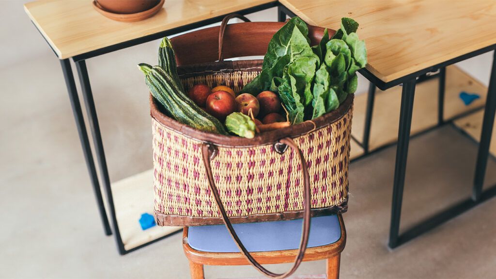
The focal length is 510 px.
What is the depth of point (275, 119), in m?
1.25
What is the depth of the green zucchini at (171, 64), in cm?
124.5
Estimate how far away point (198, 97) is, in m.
1.28
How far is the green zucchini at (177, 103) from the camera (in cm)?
114.4
